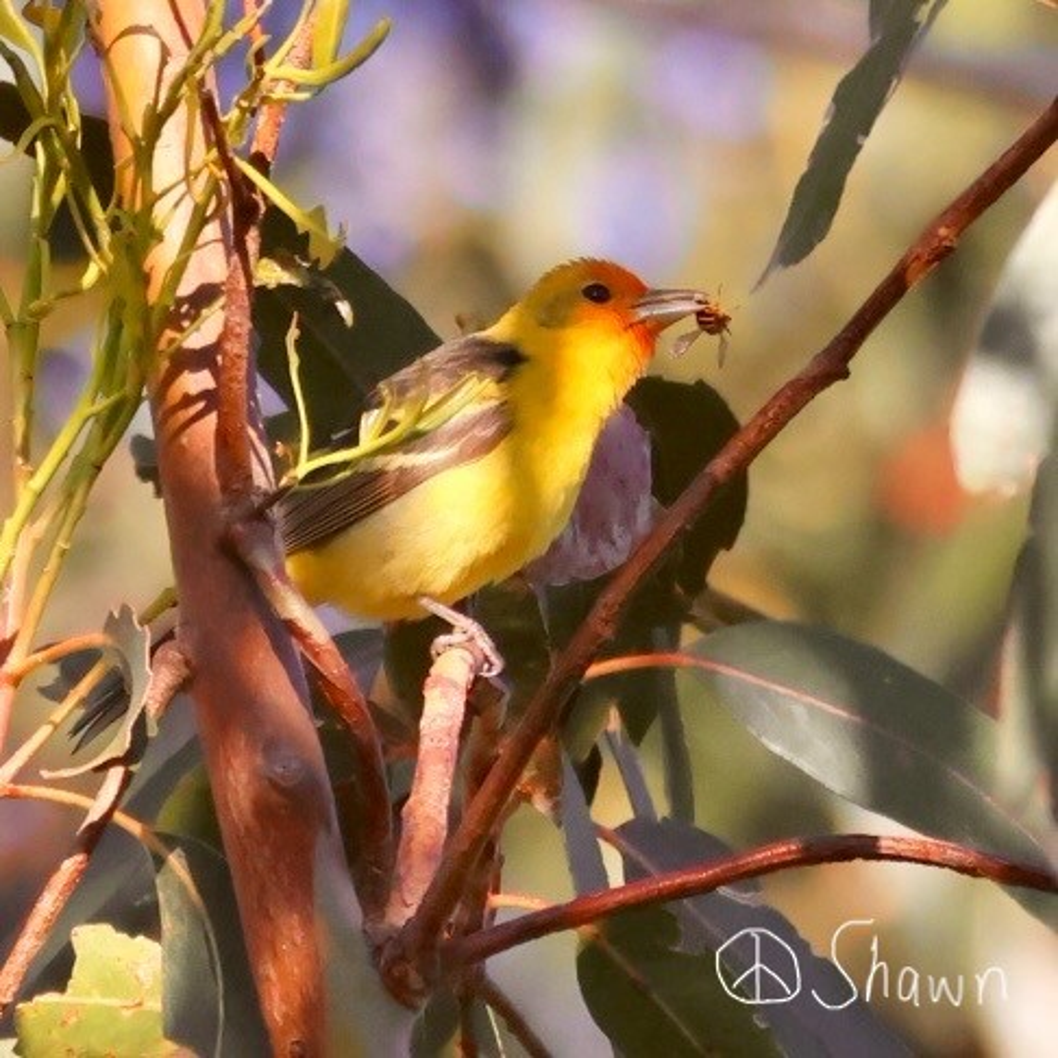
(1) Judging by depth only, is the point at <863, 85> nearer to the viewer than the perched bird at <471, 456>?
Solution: Yep.
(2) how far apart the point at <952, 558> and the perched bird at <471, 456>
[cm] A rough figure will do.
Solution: 14 cm.
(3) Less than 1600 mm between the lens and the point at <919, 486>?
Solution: Yep.
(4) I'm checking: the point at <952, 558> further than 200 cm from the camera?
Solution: Nope.
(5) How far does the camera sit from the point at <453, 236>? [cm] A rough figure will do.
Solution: 91 cm.
